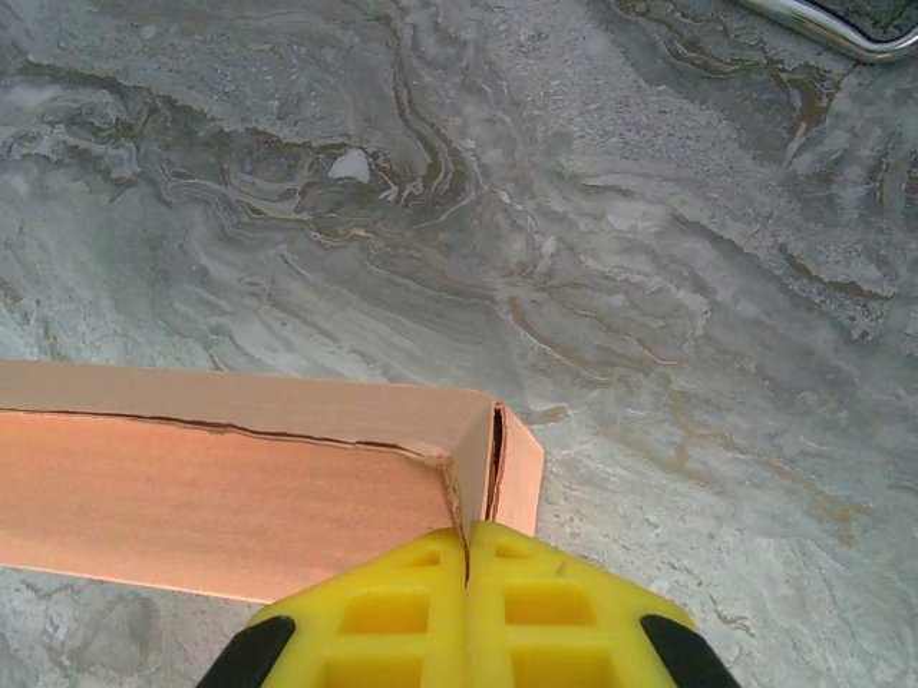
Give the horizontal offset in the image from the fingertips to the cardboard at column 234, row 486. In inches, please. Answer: left 1.6 inches
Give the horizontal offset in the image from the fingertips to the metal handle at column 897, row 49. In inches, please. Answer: right 6.6 inches
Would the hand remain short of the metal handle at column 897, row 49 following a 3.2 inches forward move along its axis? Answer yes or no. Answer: yes
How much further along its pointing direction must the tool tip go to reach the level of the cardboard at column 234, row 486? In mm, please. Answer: about 11 millimetres
